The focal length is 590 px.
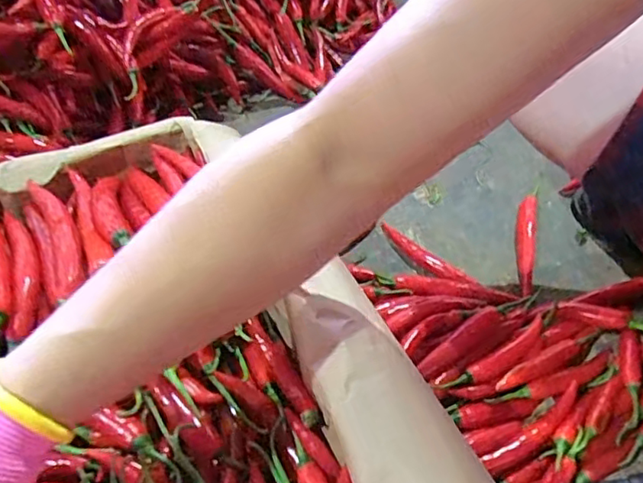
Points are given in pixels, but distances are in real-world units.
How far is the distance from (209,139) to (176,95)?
1.083 feet

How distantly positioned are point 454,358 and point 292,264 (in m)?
0.318

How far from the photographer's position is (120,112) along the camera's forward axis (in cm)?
76.5

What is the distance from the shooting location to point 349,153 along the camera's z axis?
0.291m

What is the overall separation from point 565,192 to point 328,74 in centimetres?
38.9

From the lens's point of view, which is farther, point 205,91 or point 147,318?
point 205,91

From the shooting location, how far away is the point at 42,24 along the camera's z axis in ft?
2.061

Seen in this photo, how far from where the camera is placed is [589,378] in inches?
23.83

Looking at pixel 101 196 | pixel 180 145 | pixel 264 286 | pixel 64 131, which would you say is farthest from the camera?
pixel 64 131

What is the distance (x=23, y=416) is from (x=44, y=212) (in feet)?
0.779

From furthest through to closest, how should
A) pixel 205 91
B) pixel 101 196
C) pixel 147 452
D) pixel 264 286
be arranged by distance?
1. pixel 205 91
2. pixel 101 196
3. pixel 147 452
4. pixel 264 286

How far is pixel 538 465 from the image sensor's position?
549 millimetres

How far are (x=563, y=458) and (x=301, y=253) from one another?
371mm

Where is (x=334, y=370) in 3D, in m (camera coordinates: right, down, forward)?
(0.008, 0.082, 0.378)

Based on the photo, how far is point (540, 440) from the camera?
55.1 centimetres

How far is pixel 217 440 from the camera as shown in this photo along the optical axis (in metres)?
0.409

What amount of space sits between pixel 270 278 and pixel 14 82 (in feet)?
1.665

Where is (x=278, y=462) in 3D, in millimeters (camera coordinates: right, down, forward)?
(-29, 149, 400)

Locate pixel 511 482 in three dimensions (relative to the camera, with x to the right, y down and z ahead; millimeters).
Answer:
(174, 221, 547)

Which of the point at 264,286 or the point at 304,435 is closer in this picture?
the point at 264,286

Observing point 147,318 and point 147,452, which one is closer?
point 147,318

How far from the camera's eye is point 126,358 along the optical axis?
267 mm

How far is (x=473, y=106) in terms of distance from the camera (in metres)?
0.261
